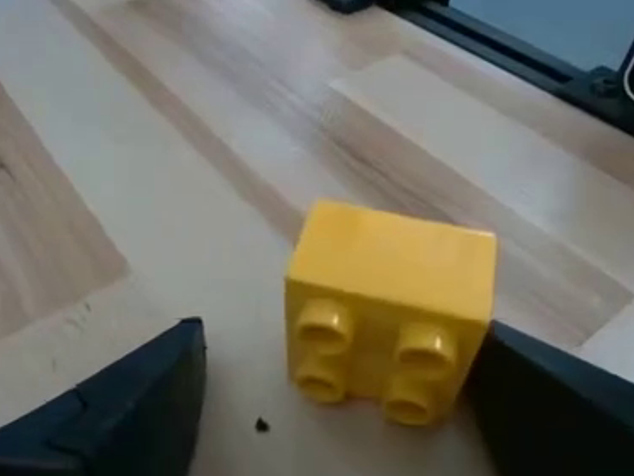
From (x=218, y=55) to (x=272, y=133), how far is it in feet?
0.17

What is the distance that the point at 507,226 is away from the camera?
0.14m

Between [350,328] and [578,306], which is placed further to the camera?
[578,306]

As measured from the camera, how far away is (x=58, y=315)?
11.8 centimetres

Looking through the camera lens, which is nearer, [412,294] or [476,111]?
[412,294]

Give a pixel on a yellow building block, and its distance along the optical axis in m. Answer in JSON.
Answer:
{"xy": [393, 306], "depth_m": 0.082}

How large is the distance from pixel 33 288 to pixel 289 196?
66 millimetres

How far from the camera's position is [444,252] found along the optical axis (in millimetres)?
87

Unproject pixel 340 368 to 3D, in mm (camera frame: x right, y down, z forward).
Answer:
(4, 22, 95)

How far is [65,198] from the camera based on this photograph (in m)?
0.14

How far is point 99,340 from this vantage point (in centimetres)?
11.4

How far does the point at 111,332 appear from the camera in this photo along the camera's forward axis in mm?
116

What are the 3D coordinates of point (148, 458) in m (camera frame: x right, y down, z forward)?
(-0.023, 0.030, 0.073)

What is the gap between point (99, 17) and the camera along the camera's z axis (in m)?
0.22

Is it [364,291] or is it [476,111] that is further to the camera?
[476,111]

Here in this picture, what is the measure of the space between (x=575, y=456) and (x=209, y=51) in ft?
0.58

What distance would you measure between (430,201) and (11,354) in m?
0.10

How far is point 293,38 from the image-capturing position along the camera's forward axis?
0.21m
